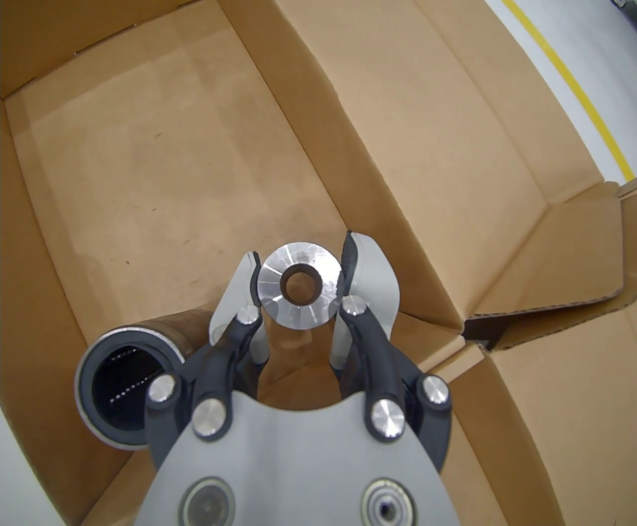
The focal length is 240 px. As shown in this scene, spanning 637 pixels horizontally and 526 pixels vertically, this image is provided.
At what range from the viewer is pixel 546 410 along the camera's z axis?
109 mm

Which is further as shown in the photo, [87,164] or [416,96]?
[87,164]

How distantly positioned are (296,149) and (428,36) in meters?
0.170

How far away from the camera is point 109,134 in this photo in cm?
17.5

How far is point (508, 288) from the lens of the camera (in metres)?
0.108

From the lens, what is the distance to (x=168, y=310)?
165 millimetres

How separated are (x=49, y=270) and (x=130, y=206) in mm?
71

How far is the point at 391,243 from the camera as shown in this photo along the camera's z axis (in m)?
0.130

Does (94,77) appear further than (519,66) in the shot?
No

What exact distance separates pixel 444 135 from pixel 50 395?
276 mm

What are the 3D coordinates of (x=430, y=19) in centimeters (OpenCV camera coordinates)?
(12.8, -23.9, 21.8)

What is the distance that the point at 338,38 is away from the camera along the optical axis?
5.15 inches

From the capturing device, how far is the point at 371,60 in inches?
5.38

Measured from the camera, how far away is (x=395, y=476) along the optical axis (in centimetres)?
4.7

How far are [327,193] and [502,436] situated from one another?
186mm

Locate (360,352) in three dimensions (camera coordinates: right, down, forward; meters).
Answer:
(0.018, 0.032, 0.078)

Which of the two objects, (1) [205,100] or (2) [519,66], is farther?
(2) [519,66]

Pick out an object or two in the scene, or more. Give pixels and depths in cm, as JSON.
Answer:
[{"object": "washer", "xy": [278, 303], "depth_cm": 11.1}, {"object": "bearing", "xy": [150, 329], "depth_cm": 9.8}]
